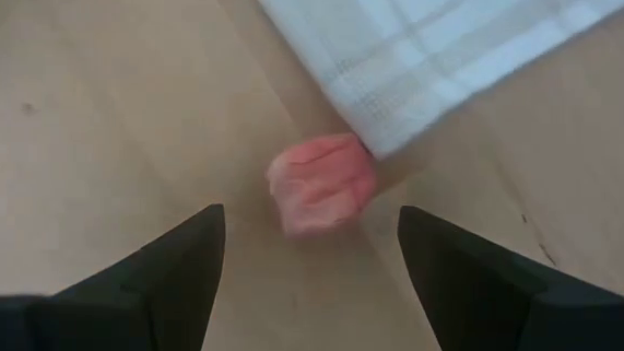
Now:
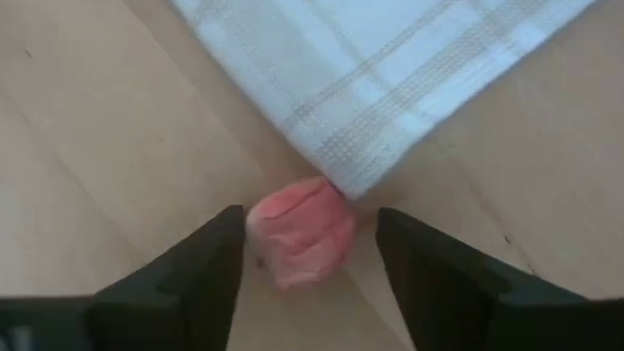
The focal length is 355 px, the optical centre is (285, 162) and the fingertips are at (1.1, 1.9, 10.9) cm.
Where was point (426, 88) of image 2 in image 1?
[468, 57]
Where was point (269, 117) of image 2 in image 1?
[309, 68]
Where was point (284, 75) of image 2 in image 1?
[330, 29]
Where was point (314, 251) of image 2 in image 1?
[331, 200]
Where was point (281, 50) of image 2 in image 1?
[330, 5]
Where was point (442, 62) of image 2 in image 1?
[487, 33]
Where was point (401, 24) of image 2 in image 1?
out of view
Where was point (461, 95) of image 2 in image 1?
[502, 67]
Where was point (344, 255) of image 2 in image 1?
[361, 208]
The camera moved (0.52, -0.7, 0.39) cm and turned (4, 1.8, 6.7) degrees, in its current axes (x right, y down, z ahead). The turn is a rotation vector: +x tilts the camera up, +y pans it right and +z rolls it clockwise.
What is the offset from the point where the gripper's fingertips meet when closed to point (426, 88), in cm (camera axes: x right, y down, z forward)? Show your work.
In image 1: (468, 57)
Lens distortion: small
With the camera's turn undone = (468, 57) rotated by (-4, -1.8, -6.7) degrees = (439, 66)
Shift in y = 66 - 88 = -22 px
Pixels from centre = 66 - 162 = -96 px
Depth = (focal length * move down - pixels from centre * move ahead) / shift = (355 * (-0.7) - (-96) * 0.39) / (-22) = (-248.5 - (-37.44)) / (-22) = -211.06 / (-22) = 9.6 cm
Right of the camera = (x - centre x) * depth / focal length = (426 - 285) * 9.6 / 355 = 3.8 cm
Down from the camera = (y - centre y) * depth / focal length = (88 - 162) * 9.6 / 355 = -2.0 cm
From the fingertips = (right, down, depth) - fingertips = (3.8, -2.0, 9.6) - (1.1, 1.9, 10.9) = (2.7, -3.9, -1.3) cm
Between the fingers? no
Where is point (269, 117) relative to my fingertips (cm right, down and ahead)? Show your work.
In image 1: (309, 68)
Lens distortion: small
With the camera's turn undone = (309, 68) rotated by (-4, -1.8, -6.7) degrees = (288, 93)
Shift in y = 93 - 117 = -24 px
Pixels from centre = 93 - 162 = -69 px
Depth = (focal length * move down - pixels from centre * move ahead) / shift = (355 * (-0.7) - (-69) * 0.39) / (-24) = (-248.5 - (-26.91)) / (-24) = -221.59 / (-24) = 9.2 cm
Right of the camera = (x - centre x) * depth / focal length = (269 - 285) * 9.2 / 355 = -0.4 cm
Down from the camera = (y - centre y) * depth / focal length = (117 - 162) * 9.2 / 355 = -1.2 cm
From the fingertips = (right, down, depth) - fingertips = (-0.4, -1.2, 9.2) - (1.1, 1.9, 10.9) = (-1.5, -3.1, -1.7) cm
Between the fingers? no
